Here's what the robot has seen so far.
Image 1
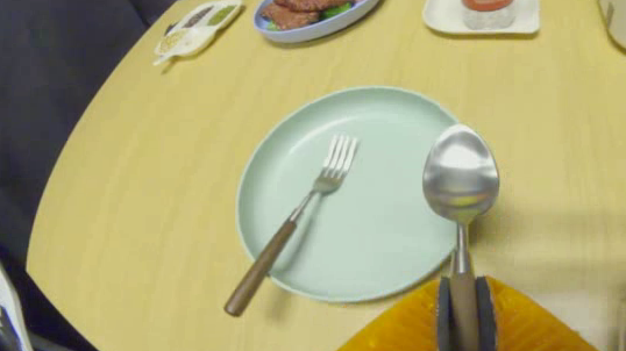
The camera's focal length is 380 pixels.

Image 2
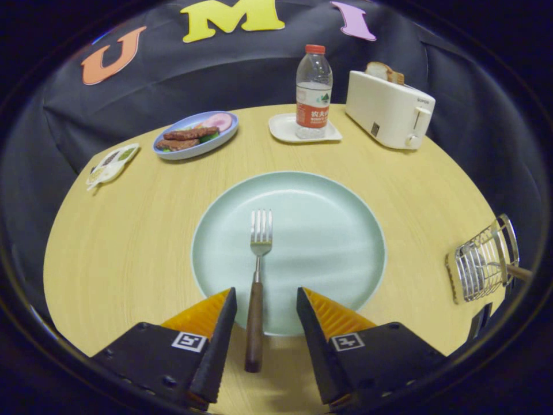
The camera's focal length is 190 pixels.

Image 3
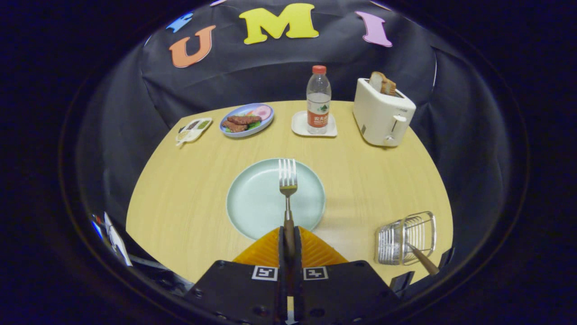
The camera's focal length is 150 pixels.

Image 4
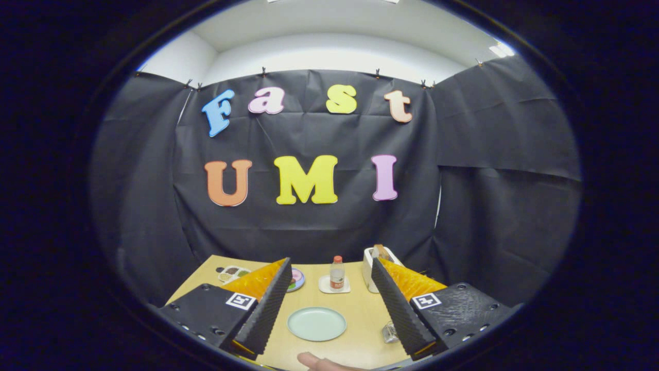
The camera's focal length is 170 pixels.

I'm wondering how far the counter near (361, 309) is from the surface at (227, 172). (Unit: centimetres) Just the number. 104.5
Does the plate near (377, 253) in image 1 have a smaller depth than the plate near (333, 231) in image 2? No.
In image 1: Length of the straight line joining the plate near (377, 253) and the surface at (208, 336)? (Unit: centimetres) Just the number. 19.0
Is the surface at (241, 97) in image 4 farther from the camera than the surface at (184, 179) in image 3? Yes.
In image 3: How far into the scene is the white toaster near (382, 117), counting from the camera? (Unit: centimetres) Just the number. 29.0
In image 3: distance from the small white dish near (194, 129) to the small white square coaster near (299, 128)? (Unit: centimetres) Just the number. 45.4
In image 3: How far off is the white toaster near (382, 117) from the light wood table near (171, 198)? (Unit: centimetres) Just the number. 64.3
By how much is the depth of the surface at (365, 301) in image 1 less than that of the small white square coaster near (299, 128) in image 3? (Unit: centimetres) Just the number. 18.6
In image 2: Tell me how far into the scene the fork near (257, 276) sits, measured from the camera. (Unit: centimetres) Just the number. 16.9
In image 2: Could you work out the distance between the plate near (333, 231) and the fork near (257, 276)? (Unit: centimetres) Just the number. 10.7
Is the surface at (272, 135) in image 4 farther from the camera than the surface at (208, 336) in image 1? Yes.
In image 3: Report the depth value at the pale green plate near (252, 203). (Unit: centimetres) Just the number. 29.8
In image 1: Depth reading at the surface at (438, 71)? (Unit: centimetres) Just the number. 35.9
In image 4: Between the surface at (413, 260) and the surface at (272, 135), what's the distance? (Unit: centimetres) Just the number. 132.8
